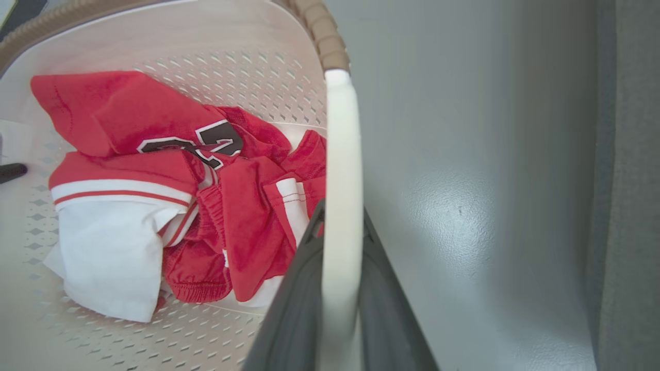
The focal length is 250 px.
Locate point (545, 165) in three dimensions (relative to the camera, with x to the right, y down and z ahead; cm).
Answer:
(15.7, -1.5, 18.0)

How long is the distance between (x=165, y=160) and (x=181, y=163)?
0.012m

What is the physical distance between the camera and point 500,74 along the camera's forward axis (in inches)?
7.76

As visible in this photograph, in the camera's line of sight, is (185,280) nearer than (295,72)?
No

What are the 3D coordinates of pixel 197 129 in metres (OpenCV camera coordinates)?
(-0.110, -0.046, 0.206)

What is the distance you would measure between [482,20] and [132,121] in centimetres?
29.4

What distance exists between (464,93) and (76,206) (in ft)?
1.040

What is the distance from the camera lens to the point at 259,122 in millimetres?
222

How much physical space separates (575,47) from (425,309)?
0.768 ft

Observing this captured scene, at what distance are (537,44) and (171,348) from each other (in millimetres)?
372

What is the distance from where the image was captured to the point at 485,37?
204mm

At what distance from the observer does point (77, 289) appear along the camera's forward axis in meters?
0.191

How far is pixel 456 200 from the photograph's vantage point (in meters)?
0.197

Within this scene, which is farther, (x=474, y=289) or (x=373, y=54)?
(x=373, y=54)

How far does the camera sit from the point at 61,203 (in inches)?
7.14

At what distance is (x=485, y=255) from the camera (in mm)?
186

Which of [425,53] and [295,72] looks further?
[425,53]

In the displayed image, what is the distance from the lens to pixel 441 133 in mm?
206

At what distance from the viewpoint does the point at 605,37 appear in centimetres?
17.5

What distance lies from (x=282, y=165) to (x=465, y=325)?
191 millimetres

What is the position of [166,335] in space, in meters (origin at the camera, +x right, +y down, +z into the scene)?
(-0.133, 0.122, 0.198)
